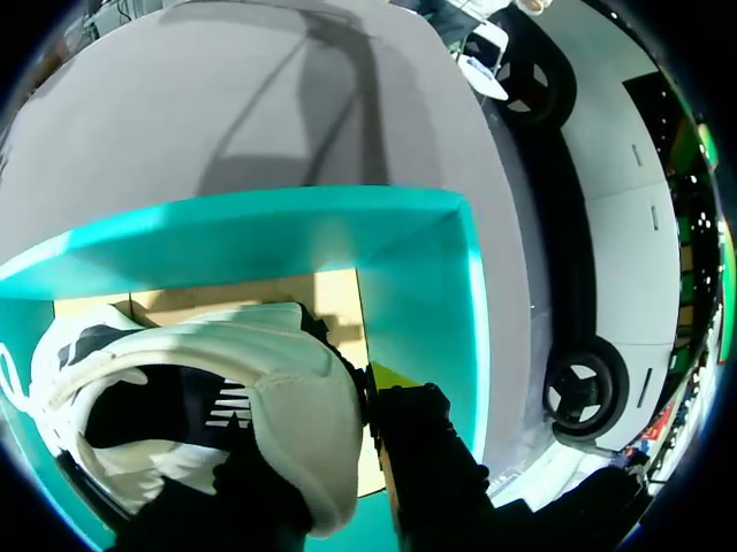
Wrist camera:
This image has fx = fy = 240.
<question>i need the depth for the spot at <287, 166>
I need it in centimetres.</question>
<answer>20.8 centimetres</answer>
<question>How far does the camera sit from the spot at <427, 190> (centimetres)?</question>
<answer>8.7 centimetres</answer>
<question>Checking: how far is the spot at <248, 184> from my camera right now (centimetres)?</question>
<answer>19.4 centimetres</answer>
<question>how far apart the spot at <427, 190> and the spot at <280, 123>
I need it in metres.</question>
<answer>0.204 metres</answer>
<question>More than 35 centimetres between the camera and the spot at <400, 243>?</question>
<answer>no</answer>
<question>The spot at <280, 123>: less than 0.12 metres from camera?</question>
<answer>no</answer>
